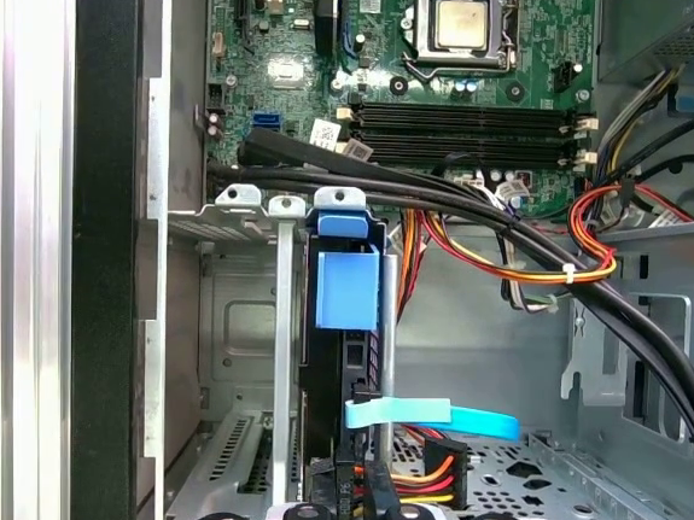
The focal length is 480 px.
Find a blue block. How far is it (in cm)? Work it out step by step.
Pixel: (348, 276)
Endpoints: (346, 328), (349, 252)
Apparent size = √((349 − 346)² + (328 − 252)²) = 76 px
True size ≈ 2.6 cm
Depth = focal length × true size ÷ apparent size = 480 × 2.6 ÷ 76 = 16.4 cm
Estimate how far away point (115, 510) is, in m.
0.146
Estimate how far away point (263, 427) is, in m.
0.288
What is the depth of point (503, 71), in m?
0.301
